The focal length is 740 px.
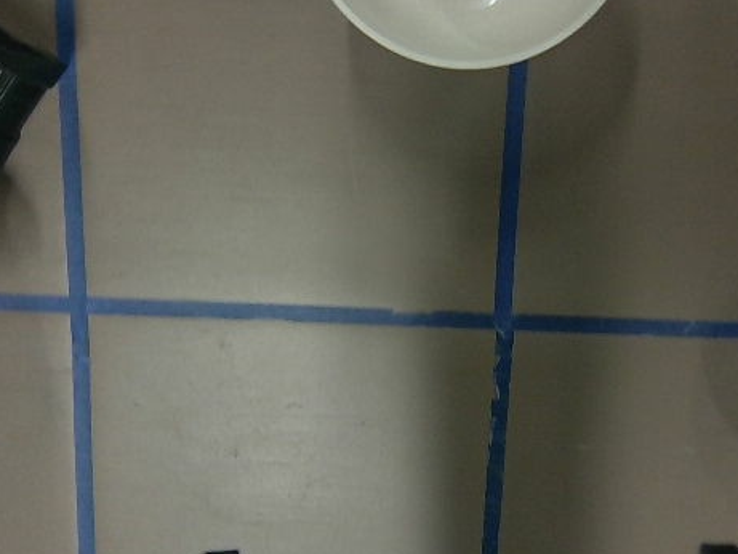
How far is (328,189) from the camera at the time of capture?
1.344 ft

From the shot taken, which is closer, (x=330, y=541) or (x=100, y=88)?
(x=100, y=88)

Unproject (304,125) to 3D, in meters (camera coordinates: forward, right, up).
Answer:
(0.405, -0.034, 0.082)

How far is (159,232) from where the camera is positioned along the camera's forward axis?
0.418 metres

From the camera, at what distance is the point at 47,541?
449mm

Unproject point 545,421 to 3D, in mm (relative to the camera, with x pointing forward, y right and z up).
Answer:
(424, 102, -84)

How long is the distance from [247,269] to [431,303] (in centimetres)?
10.5

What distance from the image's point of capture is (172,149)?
411mm

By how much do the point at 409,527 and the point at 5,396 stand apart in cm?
24.6

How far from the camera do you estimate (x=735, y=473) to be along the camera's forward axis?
42.4cm

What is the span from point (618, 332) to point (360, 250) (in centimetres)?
15.3

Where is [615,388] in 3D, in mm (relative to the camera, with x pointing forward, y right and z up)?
(419, 142, -64)

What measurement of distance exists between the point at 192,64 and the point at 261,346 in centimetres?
15.7

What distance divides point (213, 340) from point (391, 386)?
0.342ft

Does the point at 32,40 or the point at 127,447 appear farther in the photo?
the point at 127,447

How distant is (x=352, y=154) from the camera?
40.6 cm

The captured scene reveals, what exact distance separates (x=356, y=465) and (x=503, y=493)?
89 millimetres

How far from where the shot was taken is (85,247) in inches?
16.57

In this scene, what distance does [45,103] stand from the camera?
0.409m

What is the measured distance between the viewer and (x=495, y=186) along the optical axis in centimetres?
40.5

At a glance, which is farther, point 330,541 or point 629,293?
point 330,541
